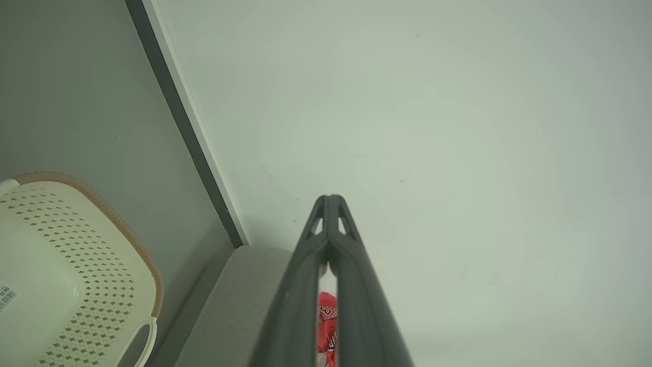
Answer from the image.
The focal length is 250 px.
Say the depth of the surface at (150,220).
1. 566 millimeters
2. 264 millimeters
1
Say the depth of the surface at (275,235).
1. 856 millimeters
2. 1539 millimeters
1
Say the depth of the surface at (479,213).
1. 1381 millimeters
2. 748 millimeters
2
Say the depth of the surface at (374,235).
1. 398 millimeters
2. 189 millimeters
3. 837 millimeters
3
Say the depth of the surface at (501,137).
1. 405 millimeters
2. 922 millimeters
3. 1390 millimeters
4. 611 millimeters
4
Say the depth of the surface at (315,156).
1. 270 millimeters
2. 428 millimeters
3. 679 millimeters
3
